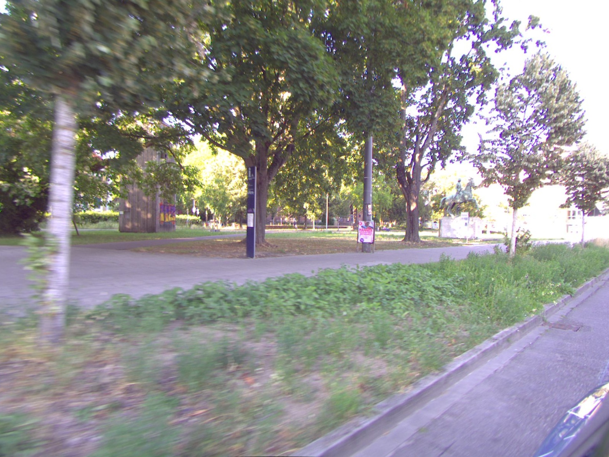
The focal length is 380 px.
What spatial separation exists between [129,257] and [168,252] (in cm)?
172

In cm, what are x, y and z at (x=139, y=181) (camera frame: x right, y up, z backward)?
(-1003, 278, -2228)

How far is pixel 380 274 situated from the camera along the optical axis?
302 inches

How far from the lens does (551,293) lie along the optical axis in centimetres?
805

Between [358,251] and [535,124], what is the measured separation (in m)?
7.26

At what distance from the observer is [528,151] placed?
13.7 meters

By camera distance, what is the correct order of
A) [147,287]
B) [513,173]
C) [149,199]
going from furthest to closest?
[149,199] → [513,173] → [147,287]

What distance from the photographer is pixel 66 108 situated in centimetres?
342

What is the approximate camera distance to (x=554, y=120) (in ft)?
40.4

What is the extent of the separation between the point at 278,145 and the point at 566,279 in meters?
10.7

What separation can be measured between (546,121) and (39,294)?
1455 centimetres

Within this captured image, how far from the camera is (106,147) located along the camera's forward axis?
952 cm

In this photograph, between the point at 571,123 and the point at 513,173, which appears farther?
the point at 513,173

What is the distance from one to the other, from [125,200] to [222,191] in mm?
10429

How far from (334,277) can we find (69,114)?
4.87 metres

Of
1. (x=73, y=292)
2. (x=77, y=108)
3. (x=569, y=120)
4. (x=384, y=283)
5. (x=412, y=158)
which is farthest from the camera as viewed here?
(x=412, y=158)

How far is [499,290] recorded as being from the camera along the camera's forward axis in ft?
21.1

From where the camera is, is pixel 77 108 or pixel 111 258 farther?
pixel 111 258

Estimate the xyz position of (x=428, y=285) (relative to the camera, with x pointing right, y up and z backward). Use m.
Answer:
(2.34, -1.04, -7.44)

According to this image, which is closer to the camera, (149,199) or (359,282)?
(359,282)

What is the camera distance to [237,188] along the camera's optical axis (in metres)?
44.6

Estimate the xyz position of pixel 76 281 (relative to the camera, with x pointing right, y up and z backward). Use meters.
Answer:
(-4.37, -0.98, -6.95)

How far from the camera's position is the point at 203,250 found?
43.4 feet
